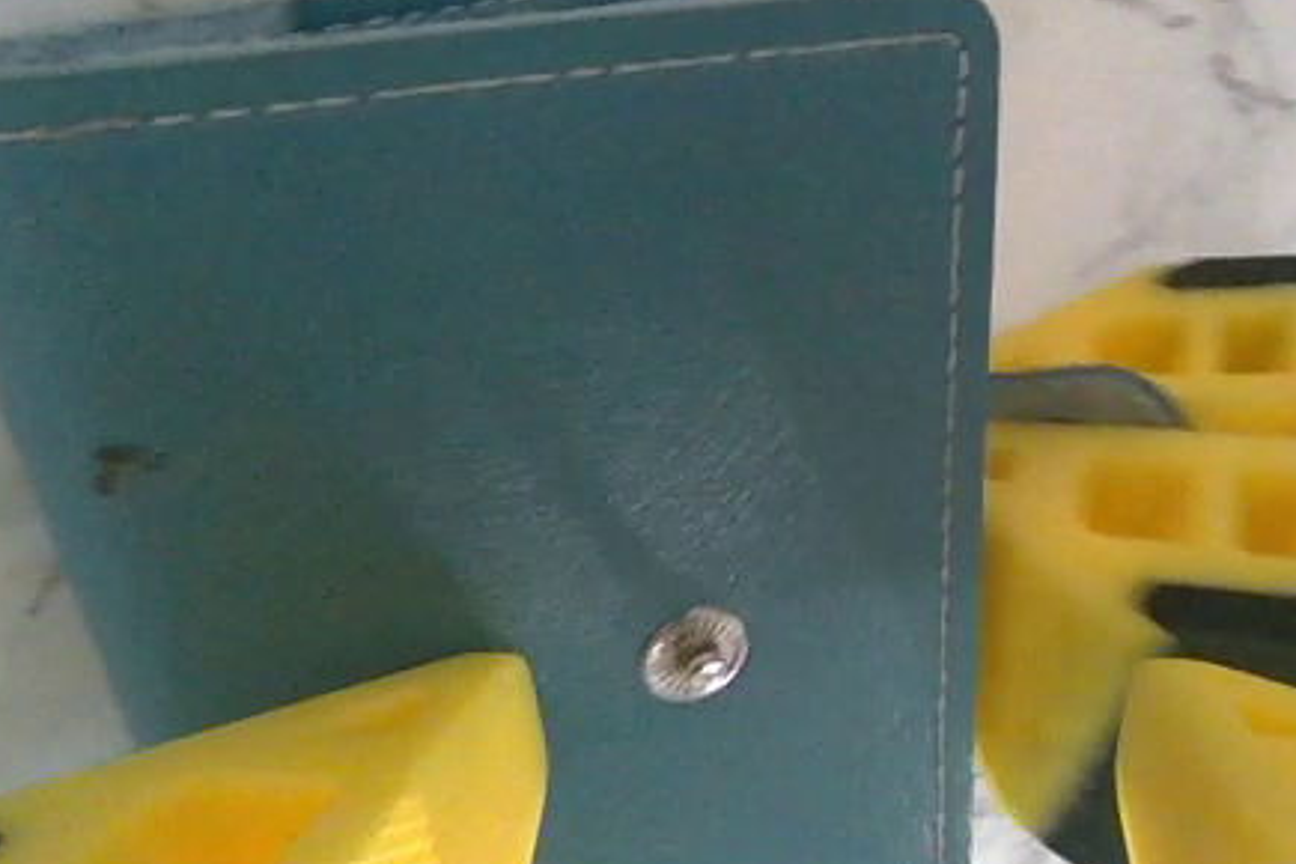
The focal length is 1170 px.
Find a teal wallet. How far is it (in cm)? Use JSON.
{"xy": [528, 308], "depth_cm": 7.9}
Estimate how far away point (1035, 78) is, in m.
0.15
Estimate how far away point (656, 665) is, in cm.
9.5
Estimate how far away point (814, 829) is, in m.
0.11
